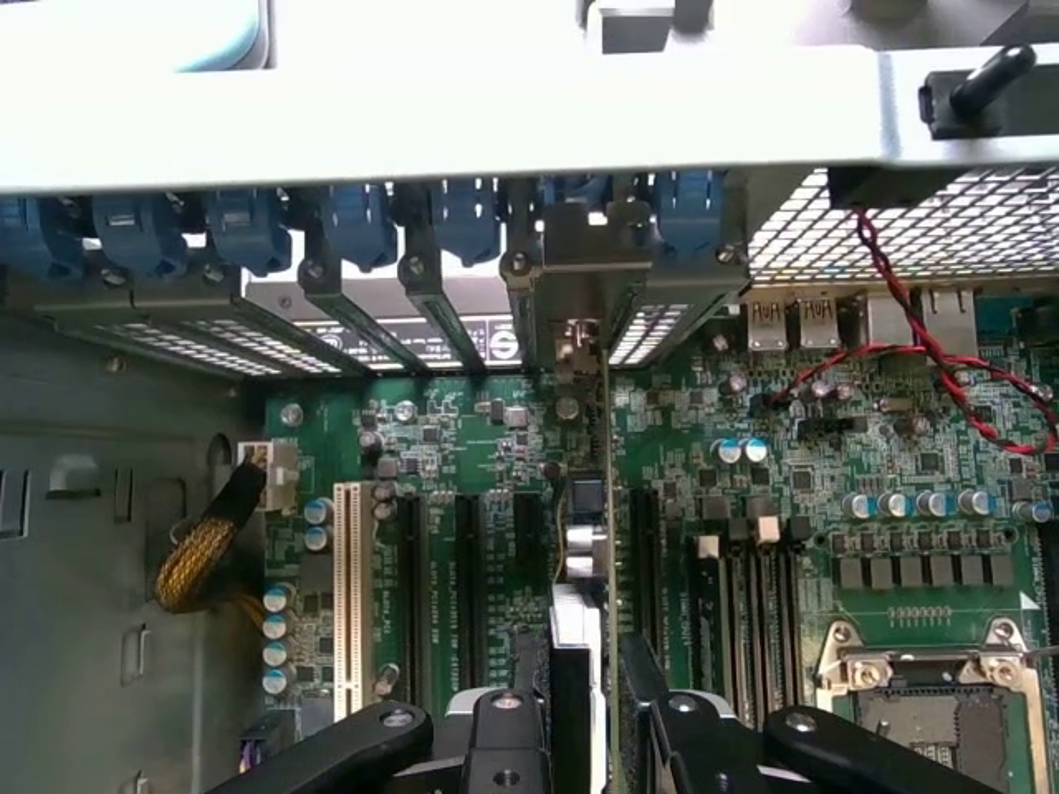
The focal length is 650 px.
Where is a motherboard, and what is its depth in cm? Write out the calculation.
Location: (833, 550)
Edge pixels: (267, 518), (1047, 579)
Size in pixels = √((1047 − 267)² + (579 − 518)²) = 782 px
True size ≈ 27.7 cm
Distance from the camera = focal length × true size / size in pixels = 650 × 27.7 / 782 = 23.0 cm
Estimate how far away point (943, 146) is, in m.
0.088
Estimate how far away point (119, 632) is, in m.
0.166
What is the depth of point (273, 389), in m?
0.238
